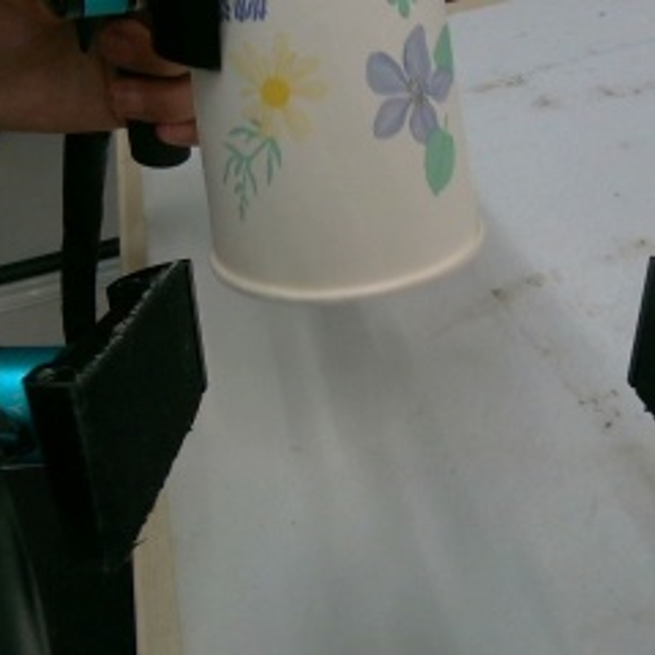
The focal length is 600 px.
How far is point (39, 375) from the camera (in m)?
0.07
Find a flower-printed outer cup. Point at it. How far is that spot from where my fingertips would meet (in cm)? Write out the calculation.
Where the fingertips would meet: at (417, 361), depth ≈ 11.2 cm
Flower-printed outer cup: at (345, 216), depth ≈ 12.5 cm
Ahead = object depth - fingertip depth = 12.5 - 11.2 = 1.3 cm
Right of the fingertips ≈ -1.4 cm
Down from the fingertips ≈ -3.0 cm
Distance = √(ahead² + right² + down²) = √(1.3² + (-1.4)² + (-3.0)²) = 3.6 cm
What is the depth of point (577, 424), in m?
0.19
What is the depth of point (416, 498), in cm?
18.3
